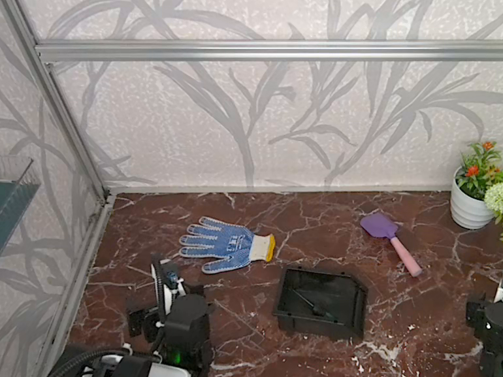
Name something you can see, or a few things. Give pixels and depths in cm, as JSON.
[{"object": "purple pink toy spatula", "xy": [375, 223], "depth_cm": 116.9}, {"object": "potted artificial flower plant", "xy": [486, 192], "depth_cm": 103.8}, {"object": "blue white work glove", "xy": [230, 247], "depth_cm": 111.7}]
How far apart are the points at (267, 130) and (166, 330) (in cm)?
58.3
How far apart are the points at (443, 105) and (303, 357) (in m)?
0.640
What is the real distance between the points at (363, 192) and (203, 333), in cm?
64.9
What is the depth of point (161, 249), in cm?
112.0
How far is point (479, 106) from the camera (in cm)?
109.7
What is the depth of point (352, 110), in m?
1.109
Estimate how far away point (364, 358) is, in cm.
94.8
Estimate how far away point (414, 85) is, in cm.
105.7
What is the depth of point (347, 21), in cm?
94.8
